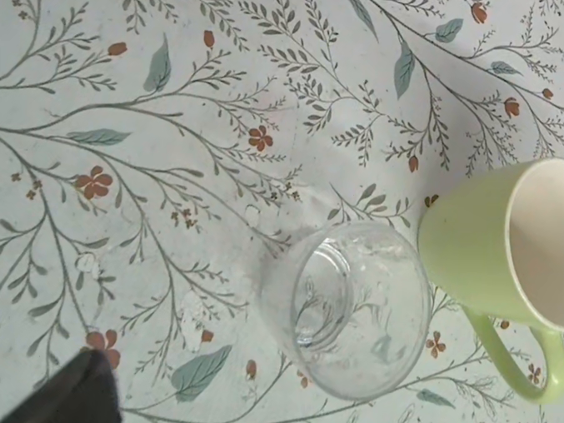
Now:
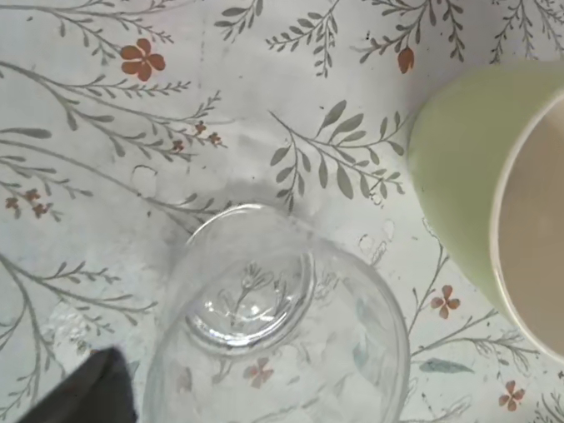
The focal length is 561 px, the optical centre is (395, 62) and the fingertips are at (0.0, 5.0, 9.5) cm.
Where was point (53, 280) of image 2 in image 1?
[189, 273]
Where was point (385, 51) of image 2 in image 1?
[400, 156]
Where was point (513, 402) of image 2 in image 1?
out of view
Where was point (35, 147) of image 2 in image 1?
[193, 182]
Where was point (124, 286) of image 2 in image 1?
[230, 287]
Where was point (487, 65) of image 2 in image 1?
[464, 175]
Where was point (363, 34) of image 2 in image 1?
[388, 143]
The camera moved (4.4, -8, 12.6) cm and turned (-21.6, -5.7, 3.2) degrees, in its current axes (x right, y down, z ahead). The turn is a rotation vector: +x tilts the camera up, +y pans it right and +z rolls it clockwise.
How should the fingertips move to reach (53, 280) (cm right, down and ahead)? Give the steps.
In image 1: (189, 273)
Lens distortion: small
With the camera's turn undone = (189, 273) rotated by (21.6, 5.7, -3.2) degrees = (267, 58)
Shift in y = 58 - 280 = -222 px
Pixels from centre = 58 - 62 = -4 px
Depth = (focal length * move down - pixels from centre * move ahead) / shift = (561 * (-8) - (-4) * 12.6) / (-222) = (-4488 - (-50.4)) / (-222) = -4437.6 / (-222) = 20.0 cm
Right of the camera ~ -12.1 cm
Down from the camera ~ 7.3 cm
Offset = (right, down, depth) - fingertips = (-12.1, 7.3, 20.0) - (0.0, 5.0, 9.5) = (-12.1, 2.3, 10.5) cm
Would the fingertips close on that exact spot? no
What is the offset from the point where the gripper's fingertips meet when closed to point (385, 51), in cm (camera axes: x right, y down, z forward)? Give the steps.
In image 1: (400, 156)
Lens distortion: small, but non-square pixels can throw off triangulation
Depth by eye ~ 23.6 cm
Right of the camera = (x - centre x) * depth / focal length = (385 - 395) * 23.6 / 561 = -0.4 cm
Down from the camera = (y - centre y) * depth / focal length = (51 - 62) * 23.6 / 561 = -0.5 cm
Offset = (right, down, depth) - fingertips = (-0.4, -0.5, 23.6) - (0.0, 5.0, 9.5) = (-0.4, -5.5, 14.1) cm
Would the fingertips close on that exact spot? no
